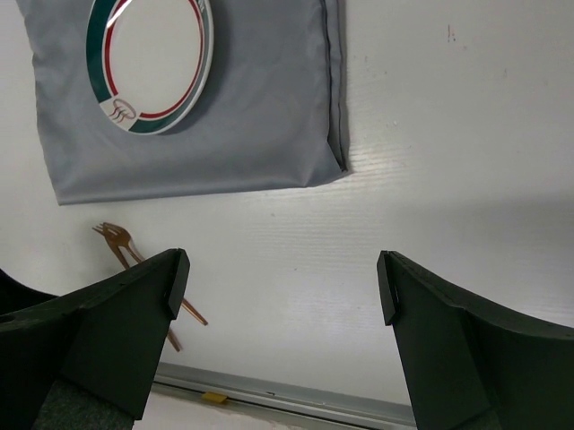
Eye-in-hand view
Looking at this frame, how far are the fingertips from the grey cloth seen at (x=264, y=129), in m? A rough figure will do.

0.24

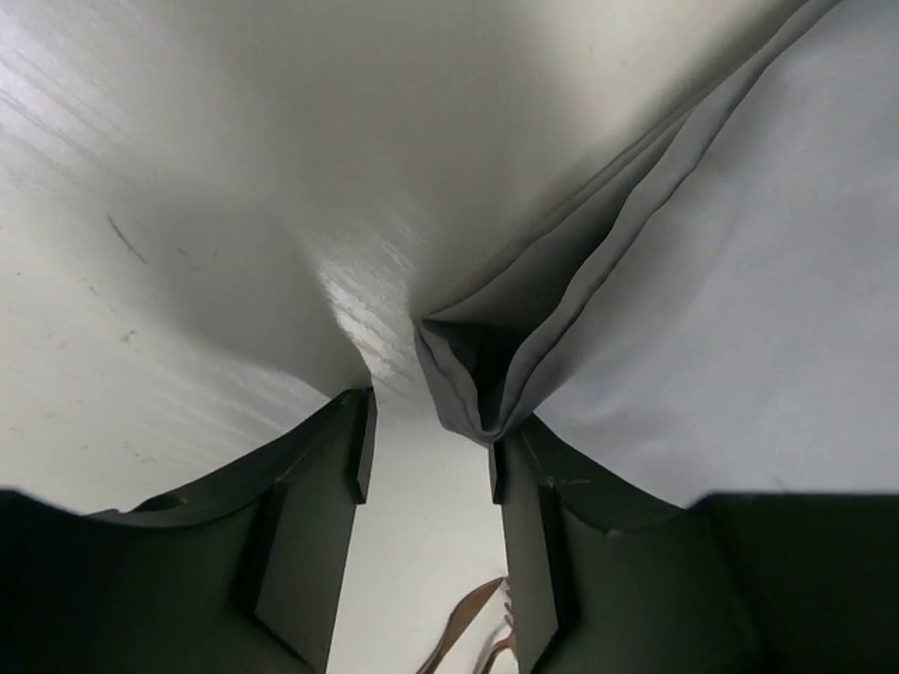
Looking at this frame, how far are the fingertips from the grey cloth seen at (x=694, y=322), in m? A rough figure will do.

0.08

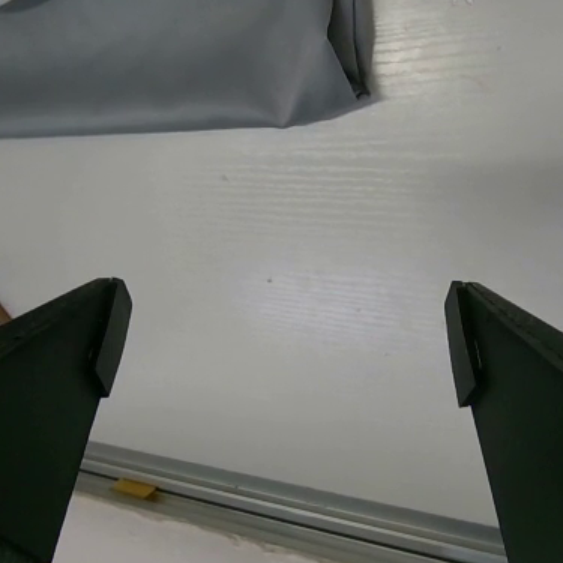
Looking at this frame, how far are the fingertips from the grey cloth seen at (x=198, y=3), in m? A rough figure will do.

0.20

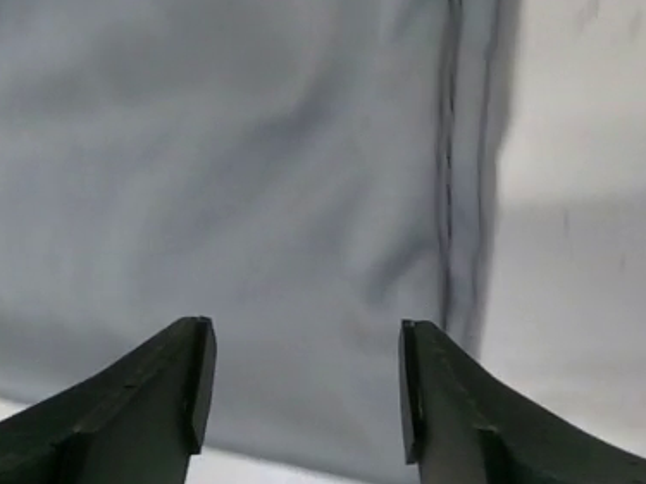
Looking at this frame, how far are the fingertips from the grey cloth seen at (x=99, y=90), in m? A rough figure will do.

0.18

